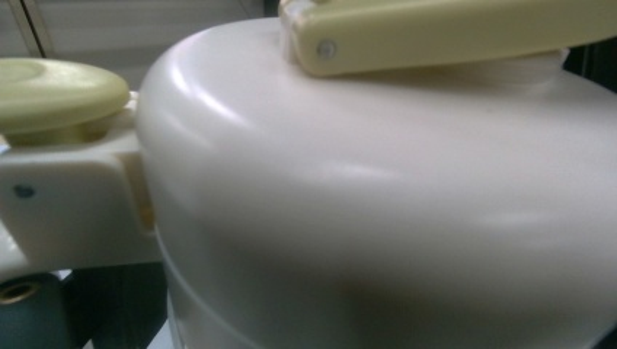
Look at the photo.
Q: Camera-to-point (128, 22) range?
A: 114.4 centimetres
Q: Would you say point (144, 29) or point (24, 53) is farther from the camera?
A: point (144, 29)
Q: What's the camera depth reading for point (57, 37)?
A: 104.3 centimetres
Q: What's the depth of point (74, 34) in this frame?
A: 106.6 centimetres
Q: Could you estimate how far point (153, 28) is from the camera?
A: 119.6 centimetres
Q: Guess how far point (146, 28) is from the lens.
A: 118.4 centimetres
